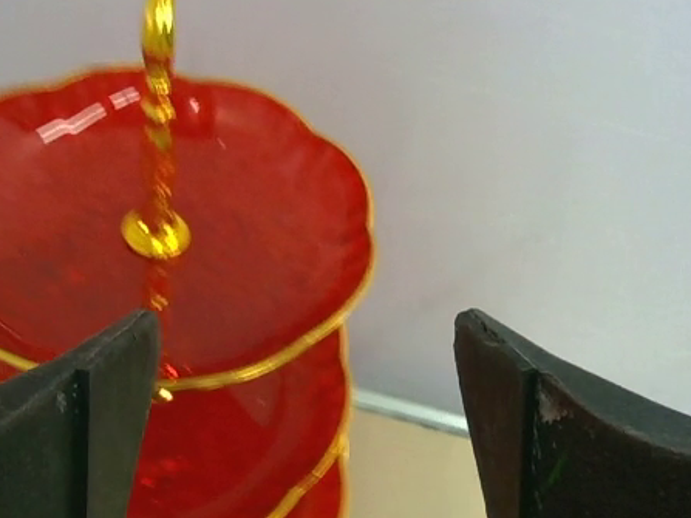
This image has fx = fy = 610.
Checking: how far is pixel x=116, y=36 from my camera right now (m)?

0.323 m

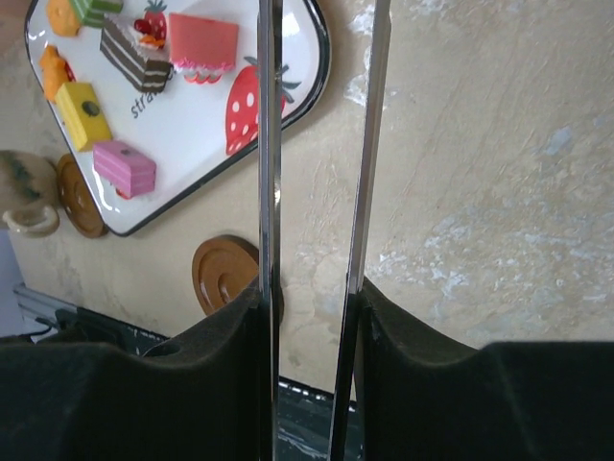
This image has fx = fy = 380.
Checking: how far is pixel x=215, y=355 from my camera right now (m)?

0.066 m

